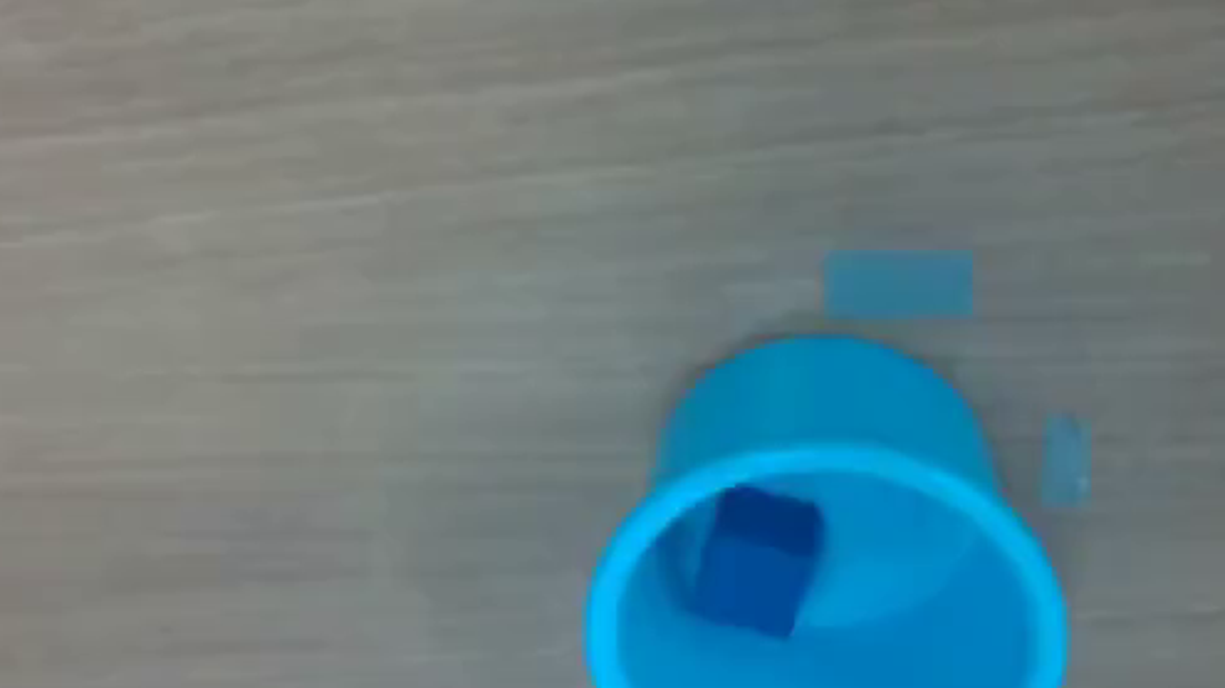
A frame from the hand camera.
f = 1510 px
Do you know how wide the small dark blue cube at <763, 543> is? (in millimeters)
Roughly 27 millimeters.
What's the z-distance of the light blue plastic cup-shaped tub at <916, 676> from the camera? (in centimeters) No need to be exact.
Roughly 36 centimeters.
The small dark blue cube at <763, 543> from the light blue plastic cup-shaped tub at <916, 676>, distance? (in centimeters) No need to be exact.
Roughly 5 centimeters.
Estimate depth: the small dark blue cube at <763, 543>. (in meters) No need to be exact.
Roughly 0.35 meters.
